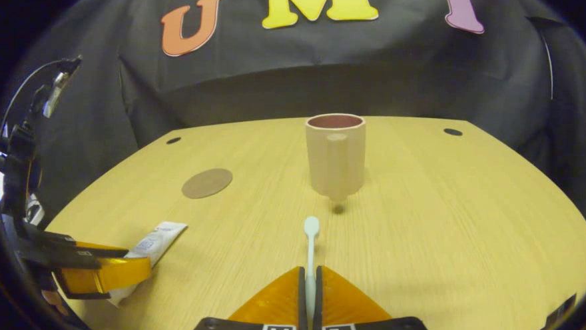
What's the distance to the spot at [463, 247] from the camera position?
(A) 156 millimeters
(B) 342 millimeters
(C) 105 millimeters
(D) 231 millimeters
Answer: A
the depth at the cup at [335, 155]?
(A) 218 millimeters
(B) 671 millimeters
(C) 382 millimeters
Answer: A
Which of the spot at [214, 34] or the spot at [323, 317] is the shorter distance from the camera?
(A) the spot at [323, 317]
(B) the spot at [214, 34]
Answer: A
So how far away from us is the spot at [160, 300] in this picture?
(A) 144 millimeters
(B) 241 millimeters
Answer: A
Which of these two is further from the camera: the spot at [370, 225], the spot at [450, 187]?
(A) the spot at [370, 225]
(B) the spot at [450, 187]
Answer: B
Taking 70 millimeters as the threshold, is the spot at [196, 300] beyond it from the camera?
(A) Yes
(B) No
Answer: A
